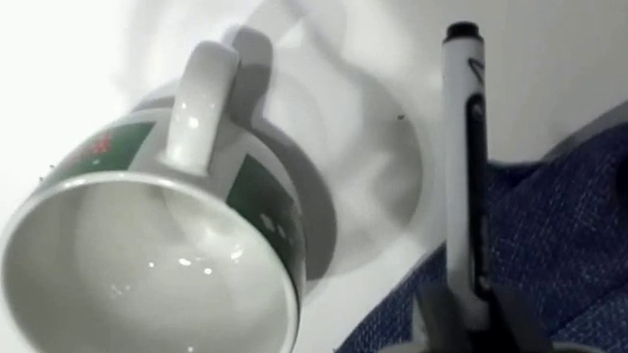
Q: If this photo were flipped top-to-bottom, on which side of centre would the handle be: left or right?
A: Left.
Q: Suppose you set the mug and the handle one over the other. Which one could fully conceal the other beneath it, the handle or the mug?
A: The mug.
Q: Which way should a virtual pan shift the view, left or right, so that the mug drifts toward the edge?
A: Right.
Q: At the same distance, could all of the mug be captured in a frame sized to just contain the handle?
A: No.
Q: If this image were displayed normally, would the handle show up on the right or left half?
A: Left.
